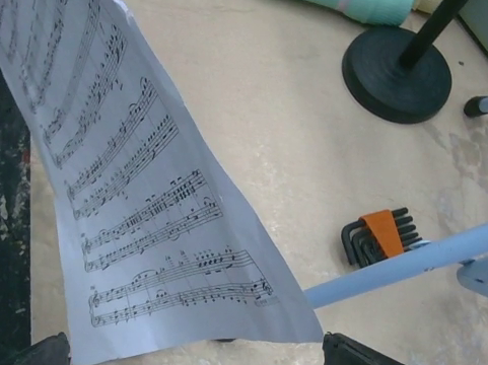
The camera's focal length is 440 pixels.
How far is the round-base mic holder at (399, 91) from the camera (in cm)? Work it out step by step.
True size ≈ 10.5 cm
Edge pixels: (351, 44), (442, 106)
Size in pixels = √((442 − 351)² + (106 − 44)²) = 110 px
Depth = focal length × true size / size in pixels = 440 × 10.5 / 110 = 42.0 cm
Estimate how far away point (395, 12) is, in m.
0.43
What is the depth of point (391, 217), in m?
0.37
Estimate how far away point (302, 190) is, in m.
0.38
